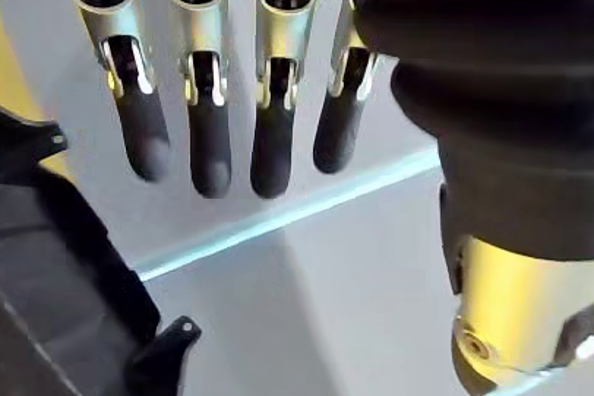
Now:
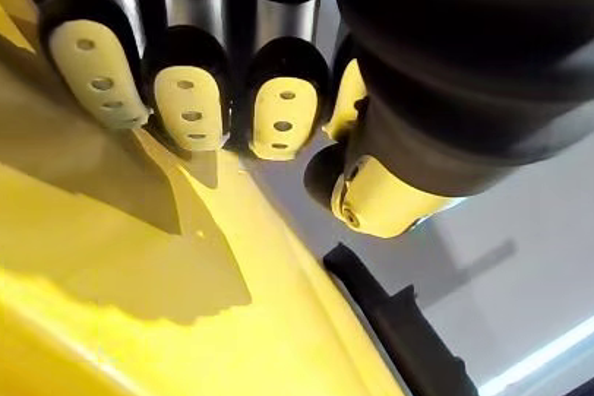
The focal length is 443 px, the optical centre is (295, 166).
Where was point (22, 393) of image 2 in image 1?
out of view
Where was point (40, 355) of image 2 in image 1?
out of view
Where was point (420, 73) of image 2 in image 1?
on the gripper
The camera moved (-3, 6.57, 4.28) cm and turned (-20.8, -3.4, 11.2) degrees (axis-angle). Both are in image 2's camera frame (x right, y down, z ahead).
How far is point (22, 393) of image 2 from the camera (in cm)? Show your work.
Same point in image 1: out of view, so can't triangulate
Estimated depth: about 4.7 cm
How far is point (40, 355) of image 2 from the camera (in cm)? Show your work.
Same point in image 1: out of view, so can't triangulate
Estimated depth: about 4.7 cm
